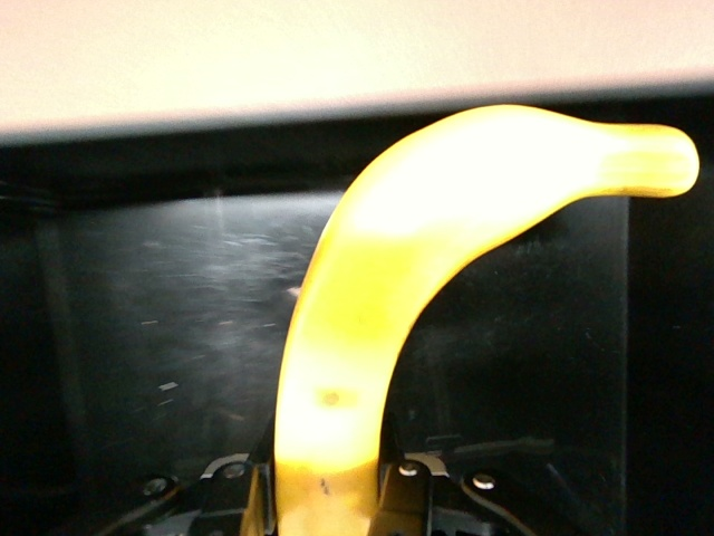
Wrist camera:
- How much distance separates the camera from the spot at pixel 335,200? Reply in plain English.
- It's about 217 mm away.
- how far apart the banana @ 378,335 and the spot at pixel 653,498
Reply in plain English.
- Straight line: 201 mm.
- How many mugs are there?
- There are no mugs in view.
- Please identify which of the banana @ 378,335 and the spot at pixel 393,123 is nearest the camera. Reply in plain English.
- It looks like the banana @ 378,335 is nearer.
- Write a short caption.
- A brightly lit yellow banana stands out against a dark, scuffed background.
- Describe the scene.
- A bright yellow banana, possibly a toy, rises from between dark gripper parts at the bottom and curves to the right. Behind it is a dark, scuffed, shiny surface, with a pale pinkish area across the top. The lighting is harsh, so much of the banana looks washed out.
